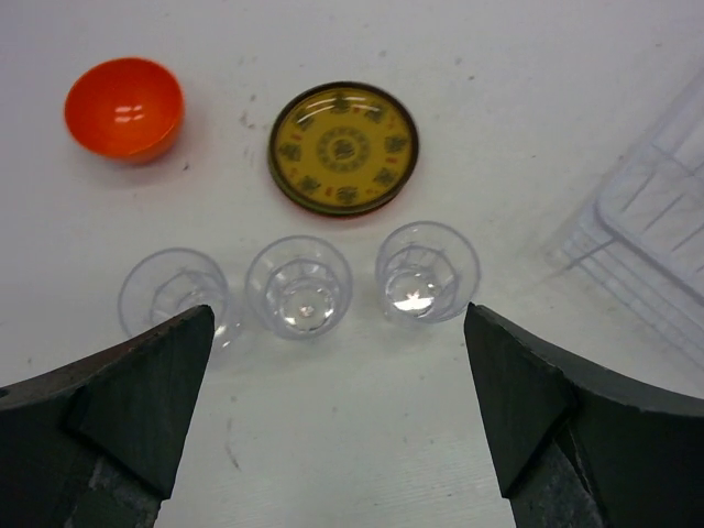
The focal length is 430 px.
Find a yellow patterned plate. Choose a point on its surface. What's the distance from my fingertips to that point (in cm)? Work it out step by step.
Where the fingertips would meet: pixel (335, 338), depth ≈ 14.8 cm
Yellow patterned plate: pixel (343, 142), depth ≈ 44.6 cm
Ahead = object depth − fingertip depth = 44.6 − 14.8 = 29.8 cm
Right of the fingertips ≈ -0.8 cm
Down from the fingertips ≈ -15.4 cm
Total distance = √(ahead² + right² + down²) = √(29.8² + (-0.8)² + (-15.4)²) = 33.6 cm
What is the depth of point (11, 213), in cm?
43.4
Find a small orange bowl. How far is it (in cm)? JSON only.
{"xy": [123, 109], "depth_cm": 43.8}
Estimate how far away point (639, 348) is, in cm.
41.4
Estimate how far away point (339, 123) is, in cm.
45.2
